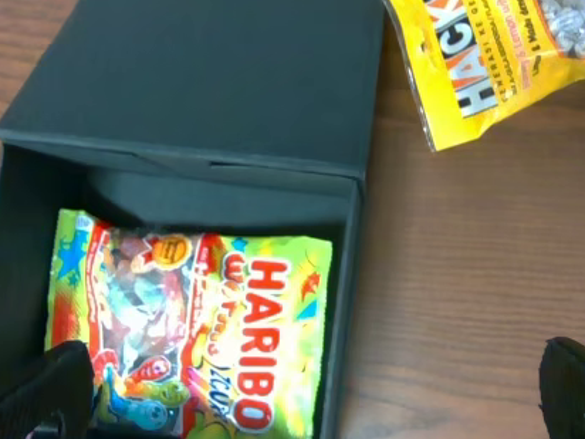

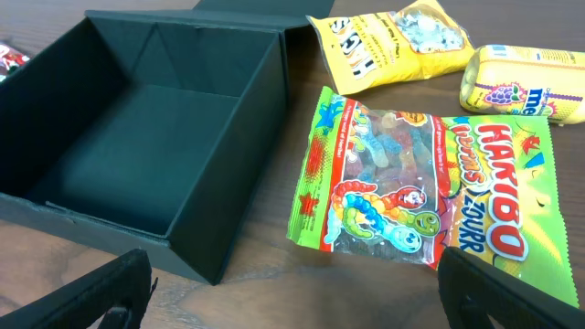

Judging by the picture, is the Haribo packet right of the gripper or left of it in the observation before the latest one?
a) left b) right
a)
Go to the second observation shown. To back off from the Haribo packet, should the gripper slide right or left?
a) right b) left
b)
